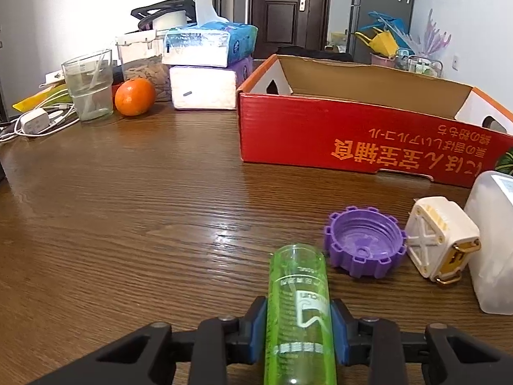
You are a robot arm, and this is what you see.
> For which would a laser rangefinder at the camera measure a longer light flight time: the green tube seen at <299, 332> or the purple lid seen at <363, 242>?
The purple lid.
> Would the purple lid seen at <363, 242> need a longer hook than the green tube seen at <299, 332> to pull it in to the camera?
Yes.
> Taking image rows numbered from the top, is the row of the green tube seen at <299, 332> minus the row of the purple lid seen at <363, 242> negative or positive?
Positive.
